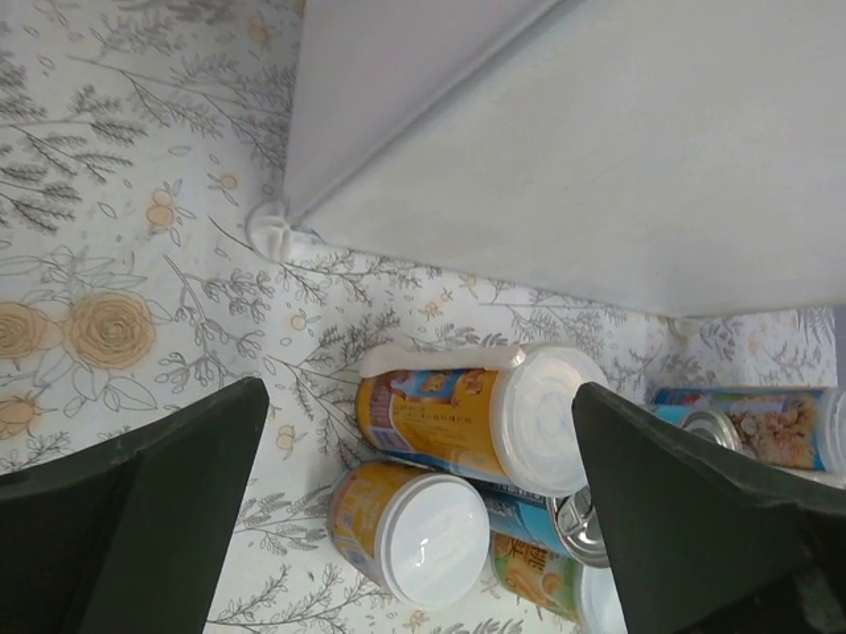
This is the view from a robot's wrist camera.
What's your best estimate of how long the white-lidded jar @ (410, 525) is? 0.090 meters
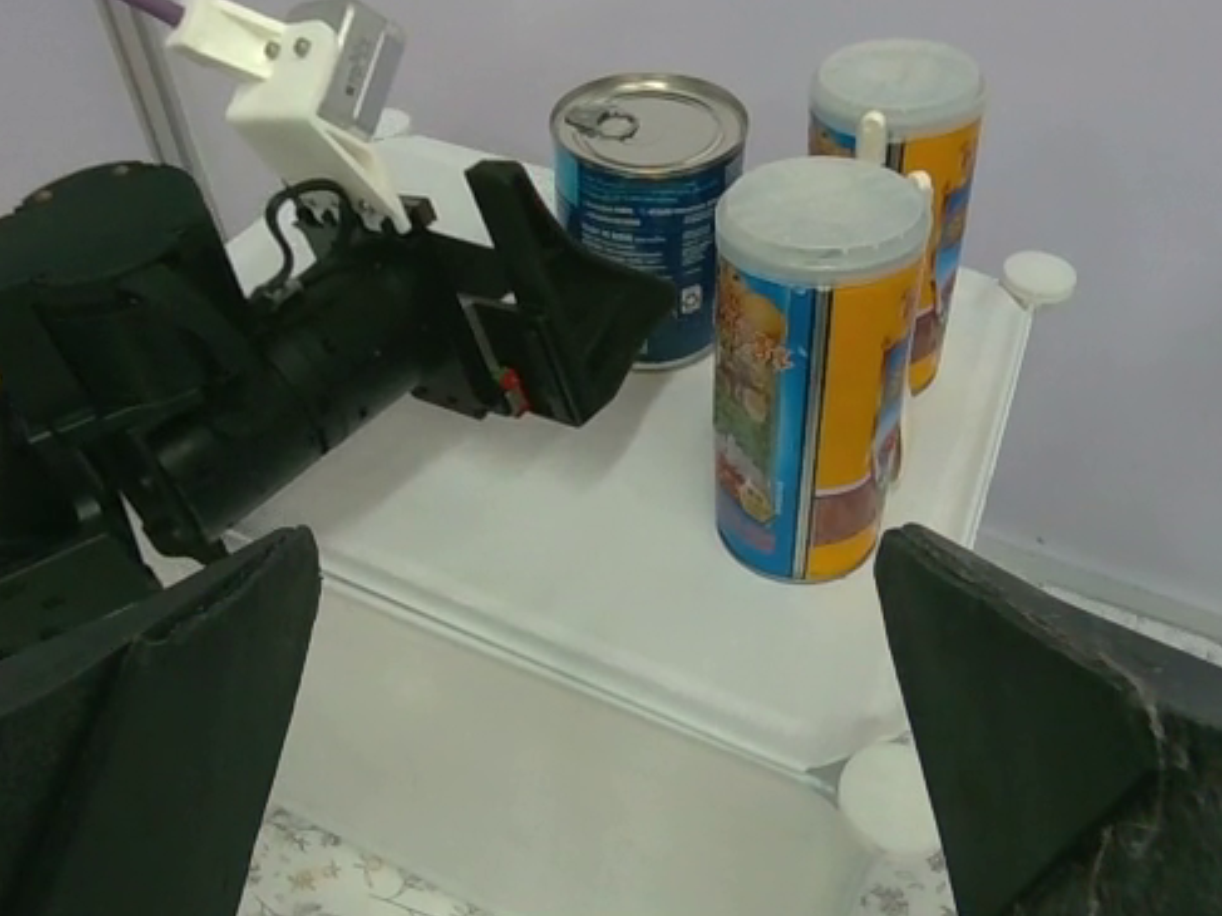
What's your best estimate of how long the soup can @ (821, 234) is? 0.152 meters
